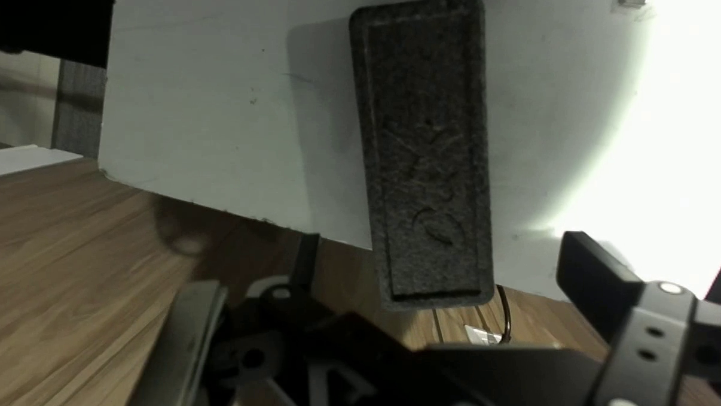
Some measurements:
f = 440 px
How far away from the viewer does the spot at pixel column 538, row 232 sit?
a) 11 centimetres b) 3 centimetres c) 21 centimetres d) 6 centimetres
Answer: c
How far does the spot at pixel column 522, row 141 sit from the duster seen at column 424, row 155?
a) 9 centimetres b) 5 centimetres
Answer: b
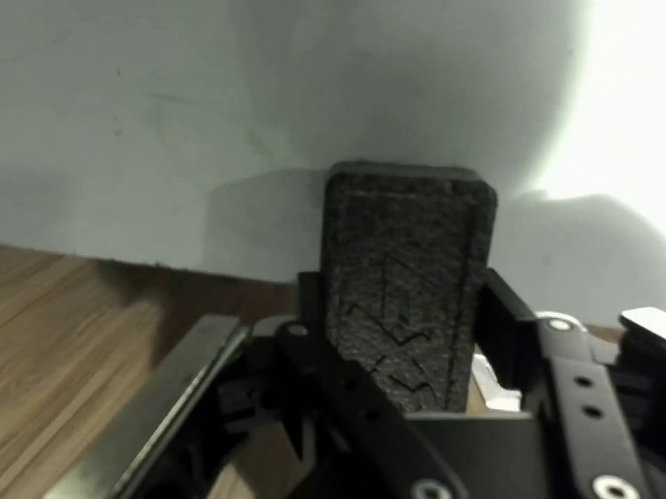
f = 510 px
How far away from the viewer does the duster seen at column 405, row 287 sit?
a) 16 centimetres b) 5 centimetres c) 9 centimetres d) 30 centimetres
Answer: a
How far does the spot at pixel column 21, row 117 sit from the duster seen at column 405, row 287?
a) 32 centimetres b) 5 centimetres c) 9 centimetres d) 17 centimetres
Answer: d
